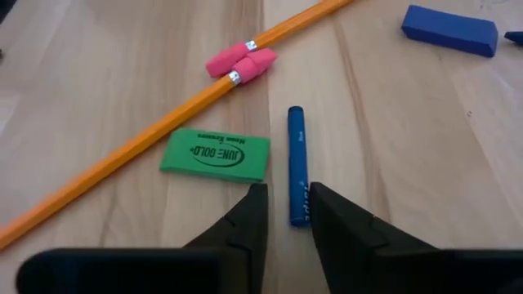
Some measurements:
Query: Suppose a light puff of air blows the green eraser at pixel (214,153) slightly toward the camera's left. Do the green eraser at pixel (214,153) and the blue crayon end up further apart or closer together?
Result: Further apart
Query: Viewing this image upside down (turned, not mirrored), which side of the blue eraser at pixel (449,30) is the blue crayon on, left or right?
Result: Right
Query: Is it wrong to say that the blue eraser at pixel (449,30) sits right of the green eraser at pixel (214,153) from the camera's point of view?
Result: No
